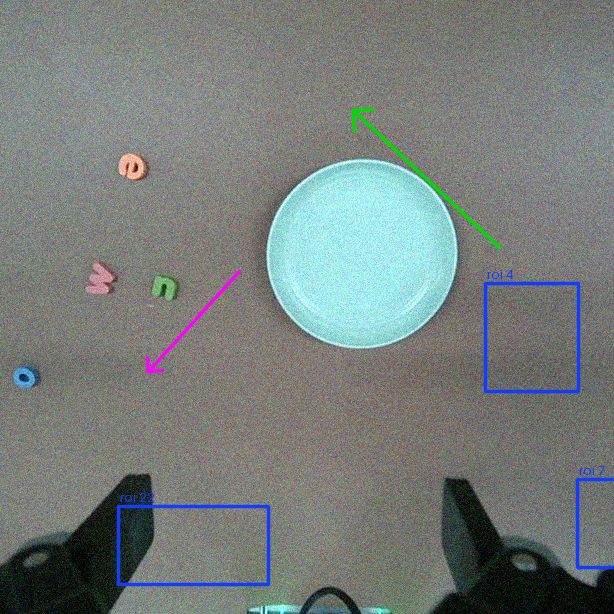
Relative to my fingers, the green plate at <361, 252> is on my right.
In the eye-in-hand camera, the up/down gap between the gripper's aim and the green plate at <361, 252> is 77 mm up.
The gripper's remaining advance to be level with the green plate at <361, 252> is 382 mm.
